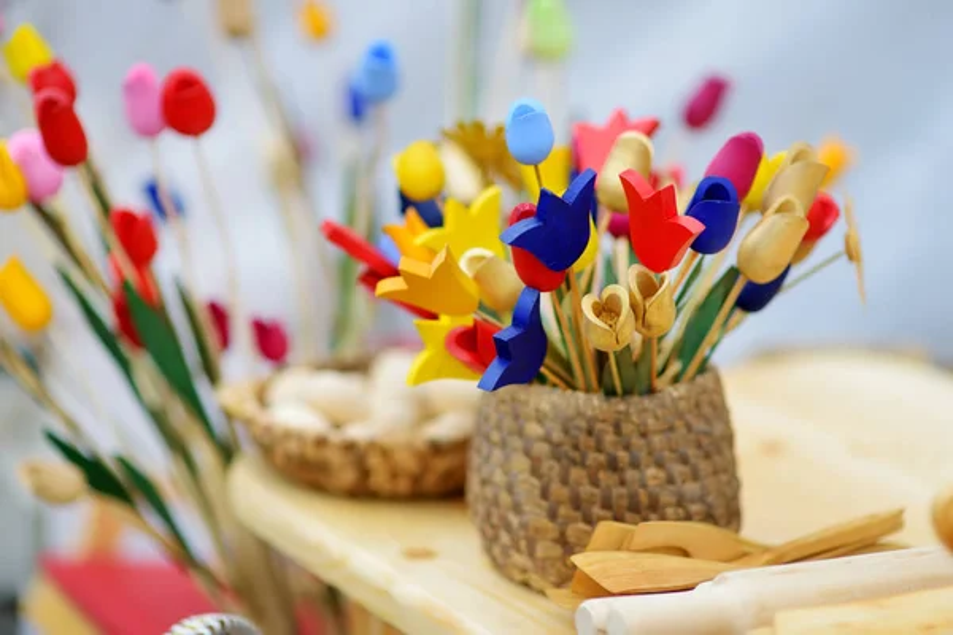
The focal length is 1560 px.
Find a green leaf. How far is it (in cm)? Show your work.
Position in the image: (165, 353)
Opposite edges: (126, 281), (216, 442)
Size in the image = √((216 − 126)² + (442 − 281)²) = 184 px
Actual size ≈ 12.4 cm
Distance from the camera = focal length × actual size ÷ size in the image = 1560 × 12.4 ÷ 184 = 105.1 cm
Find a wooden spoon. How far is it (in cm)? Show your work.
Position in the image: (645, 572)
Opposite edges: (571, 559), (739, 567)
Size in the image = √((739 − 571)² + (567 − 559)²) = 168 px
Actual size ≈ 8.7 cm
Distance from the camera = focal length × actual size ÷ size in the image = 1560 × 8.7 ÷ 168 = 80.8 cm
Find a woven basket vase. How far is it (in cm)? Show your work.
Position in the image: (594, 469)
Opposite edges: (467, 497), (731, 437)
Size in the image = √((731 − 467)² + (497 − 437)²) = 271 px
Actual size ≈ 14.9 cm
Distance from the camera = focal length × actual size ÷ size in the image = 1560 × 14.9 ÷ 271 = 85.8 cm
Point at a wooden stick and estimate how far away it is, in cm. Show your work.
Position in the image: (227, 254)
Opposite edges: (197, 138), (251, 357)
Size in the image = √((251 − 197)² + (357 − 138)²) = 226 px
Actual size ≈ 17.3 cm
Distance from the camera = focal length × actual size ÷ size in the image = 1560 × 17.3 ÷ 226 = 119.4 cm
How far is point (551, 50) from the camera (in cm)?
114.3
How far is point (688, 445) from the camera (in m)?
0.86
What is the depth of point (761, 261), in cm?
80.8
